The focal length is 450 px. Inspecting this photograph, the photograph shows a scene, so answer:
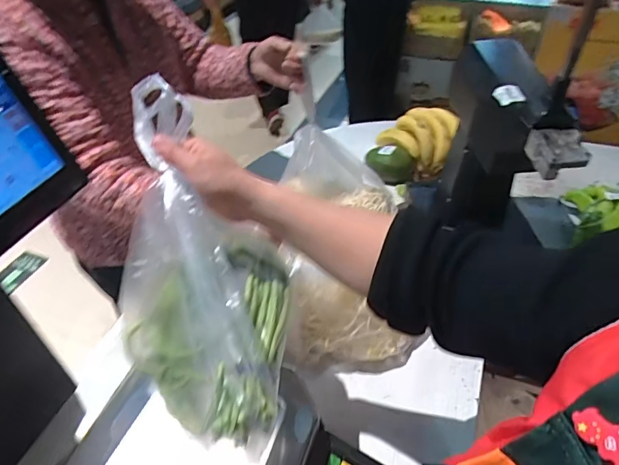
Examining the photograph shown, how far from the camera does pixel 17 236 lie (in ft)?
1.485

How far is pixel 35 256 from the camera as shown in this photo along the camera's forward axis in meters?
1.944

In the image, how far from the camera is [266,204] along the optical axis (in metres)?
0.451

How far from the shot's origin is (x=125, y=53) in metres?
0.777

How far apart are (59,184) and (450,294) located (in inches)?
15.56

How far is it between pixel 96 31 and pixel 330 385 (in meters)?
0.683

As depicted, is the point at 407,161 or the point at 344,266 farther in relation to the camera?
the point at 407,161

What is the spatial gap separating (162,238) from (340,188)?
1.662 feet

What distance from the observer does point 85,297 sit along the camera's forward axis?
168.3 centimetres

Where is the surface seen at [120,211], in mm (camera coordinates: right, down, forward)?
(-293, -32, 693)

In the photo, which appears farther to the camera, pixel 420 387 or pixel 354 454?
pixel 420 387

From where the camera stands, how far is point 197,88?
3.141ft

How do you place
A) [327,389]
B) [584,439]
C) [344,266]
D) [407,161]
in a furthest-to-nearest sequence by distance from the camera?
[407,161] → [327,389] → [344,266] → [584,439]

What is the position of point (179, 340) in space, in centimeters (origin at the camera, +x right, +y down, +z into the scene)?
(-13.3, 11.1, 46.0)

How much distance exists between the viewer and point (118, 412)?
1.655 feet

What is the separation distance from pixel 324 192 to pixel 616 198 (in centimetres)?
52.8

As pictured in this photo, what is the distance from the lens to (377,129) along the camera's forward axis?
1.194 m

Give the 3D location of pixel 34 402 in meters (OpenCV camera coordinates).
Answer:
(-0.331, 0.205, 0.539)

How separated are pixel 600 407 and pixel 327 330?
49.9 centimetres

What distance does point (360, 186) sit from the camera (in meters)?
0.860

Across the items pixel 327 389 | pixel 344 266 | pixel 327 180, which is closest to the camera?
pixel 344 266

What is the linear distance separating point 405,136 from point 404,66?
1.302 m
